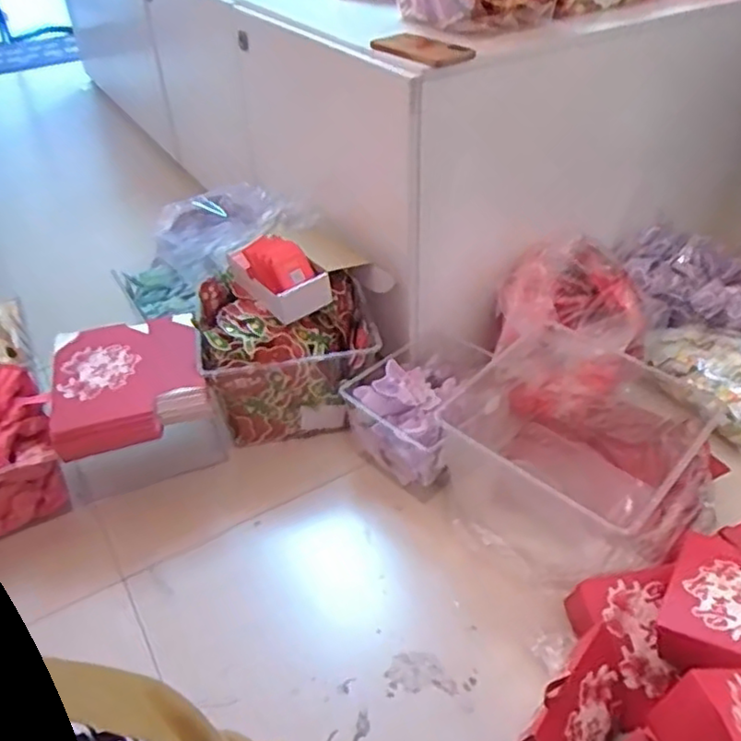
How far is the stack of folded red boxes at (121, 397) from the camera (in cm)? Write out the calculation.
Edges: (49, 411), (204, 378)
True span ≈ 26.1 cm
Span in the image = sqrt((204 - 49)^2 + (411 - 378)^2) = 158 px
Focal length ≈ 670 px
Distance = focal length * true span / span in the image = 670 * 26.1 / 158 = 110.7 cm
